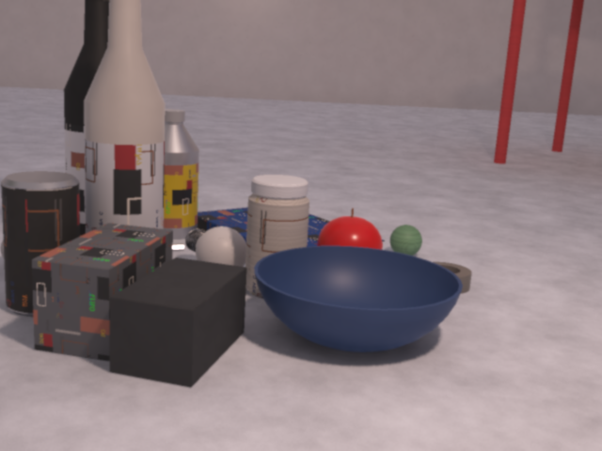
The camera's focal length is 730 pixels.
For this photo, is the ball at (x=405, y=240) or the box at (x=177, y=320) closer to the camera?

the box

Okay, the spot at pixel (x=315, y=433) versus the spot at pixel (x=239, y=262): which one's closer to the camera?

the spot at pixel (x=315, y=433)

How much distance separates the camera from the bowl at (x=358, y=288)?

71.9 centimetres

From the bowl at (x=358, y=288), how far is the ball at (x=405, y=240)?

19.5 centimetres

